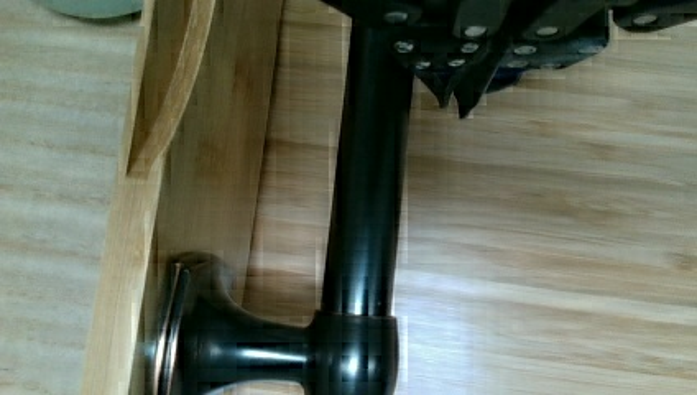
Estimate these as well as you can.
How far off is point (479,306) from whoever took this picture in cm? Reply in plain English. Answer: Roughly 21.7 cm from the viewpoint.
Now find how far point (25,302) is from point (668,260). Give it in cm. Reply in plain English. Answer: About 27.3 cm apart.
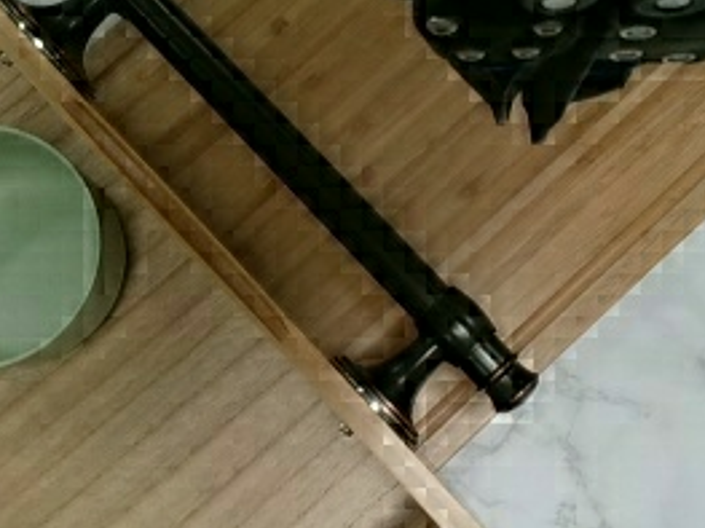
How far off is the cutting board at (588,127) from whoever took this picture in cm? Reply in plain English. Answer: Roughly 44.1 cm from the viewpoint.
Now find how far point (631,138) is from the cutting board at (588,127). Give it in cm. Reply in plain English. Answer: About 2.3 cm apart.
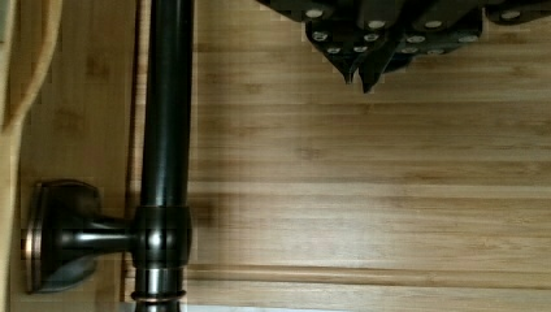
How far off is point (530,261) from whoever took this picture in cm? Reply in plain English. Answer: Roughly 22.8 cm from the viewpoint.
Now find how far point (498,144) is from the cutting board at (364,195). Give it in cm. Reply in plain English. Answer: About 8.4 cm apart.
